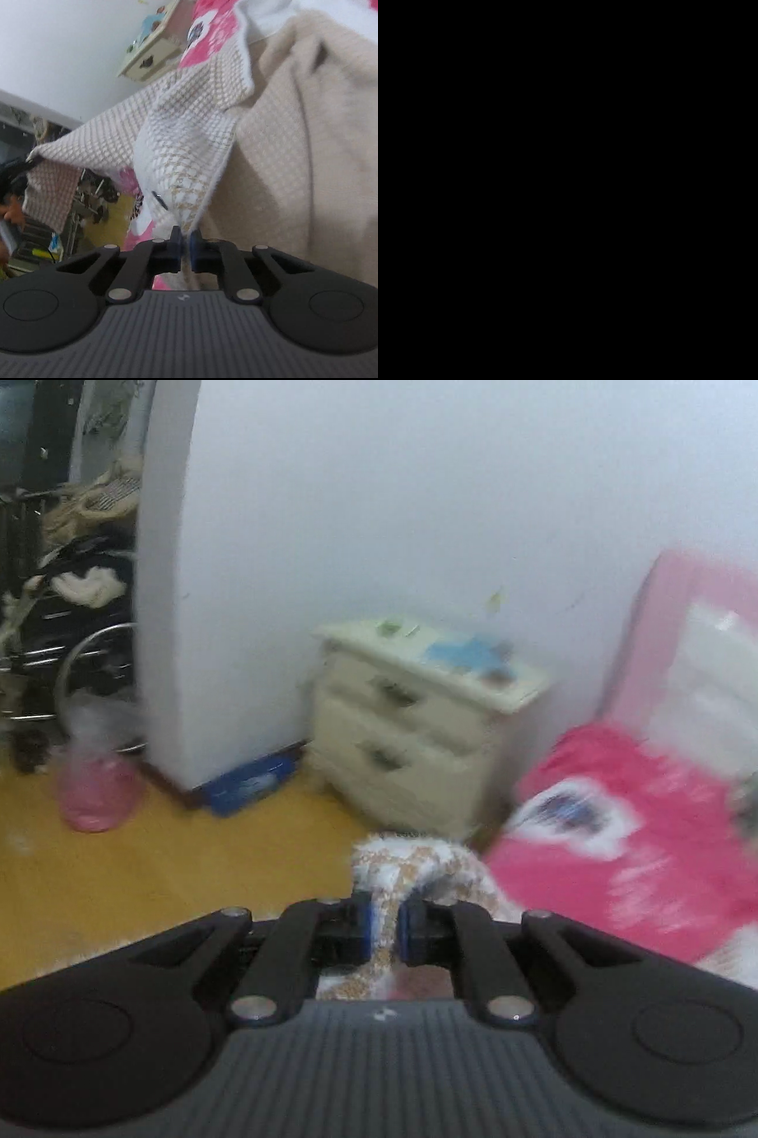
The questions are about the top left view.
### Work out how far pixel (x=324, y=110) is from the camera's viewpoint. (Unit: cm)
Estimated at 19.7 centimetres.

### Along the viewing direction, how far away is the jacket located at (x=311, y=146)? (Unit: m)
Its depth is about 0.203 metres.

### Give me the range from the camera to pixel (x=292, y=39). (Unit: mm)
Looks like 246 millimetres.

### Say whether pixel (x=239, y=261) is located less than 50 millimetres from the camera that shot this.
no

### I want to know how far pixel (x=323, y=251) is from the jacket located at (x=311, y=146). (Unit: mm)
Best guess: 111 millimetres.

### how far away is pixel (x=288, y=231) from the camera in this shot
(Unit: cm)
I'd estimate 19.3 centimetres.

